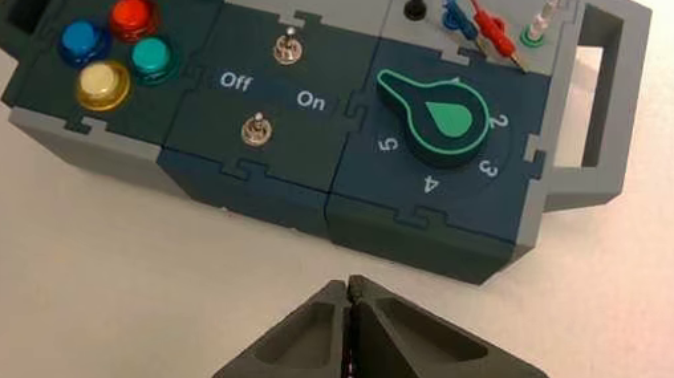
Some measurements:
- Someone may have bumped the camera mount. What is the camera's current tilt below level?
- 71°
